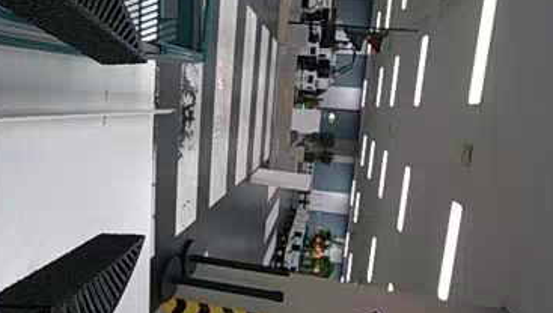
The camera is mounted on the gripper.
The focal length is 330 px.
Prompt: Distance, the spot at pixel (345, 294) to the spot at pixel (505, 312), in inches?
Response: About 50.6 in.

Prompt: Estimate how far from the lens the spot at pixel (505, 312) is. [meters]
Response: 2.763 m, roughly.

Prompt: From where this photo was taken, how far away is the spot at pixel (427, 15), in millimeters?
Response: Roughly 5993 mm from the viewpoint.

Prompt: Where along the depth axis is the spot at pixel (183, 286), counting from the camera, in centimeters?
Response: The depth is 264.1 cm.

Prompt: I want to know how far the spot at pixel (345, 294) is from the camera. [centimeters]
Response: Its depth is about 284.7 cm.

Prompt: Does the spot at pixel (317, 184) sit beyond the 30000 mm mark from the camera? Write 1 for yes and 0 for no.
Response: 0

